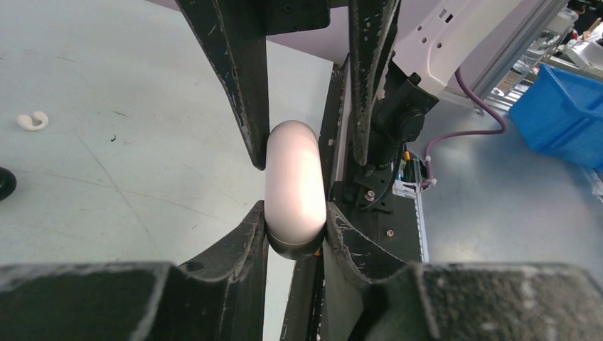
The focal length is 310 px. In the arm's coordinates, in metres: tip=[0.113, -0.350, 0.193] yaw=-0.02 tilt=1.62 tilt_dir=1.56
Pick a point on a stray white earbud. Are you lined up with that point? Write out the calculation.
Stray white earbud: pixel (23, 120)
Spot straight below the gripper: (298, 207)
Offset right in the image ≈ -0.284 m
Offset up in the image ≈ 0.190 m
Image right, in the arm's axes = (cos(yaw), sin(yaw)) = (cos(-0.02), sin(-0.02)) = (1.000, -0.020)
Image up, in the arm's axes = (-sin(yaw), cos(yaw)) = (0.020, 1.000)
Move = offset right · image right + offset up · image up = -0.284 · (1.000, -0.020) + 0.190 · (0.020, 1.000) = (-0.280, 0.196) m
Target = tip + move = (0.113, -0.350) + (-0.280, 0.196) = (-0.167, -0.154) m
Length of the move = √((-0.280)² + 0.196²) = 0.342 m
Lined up (within 0.02 m)? 0.342 ≥ 0.02, so no
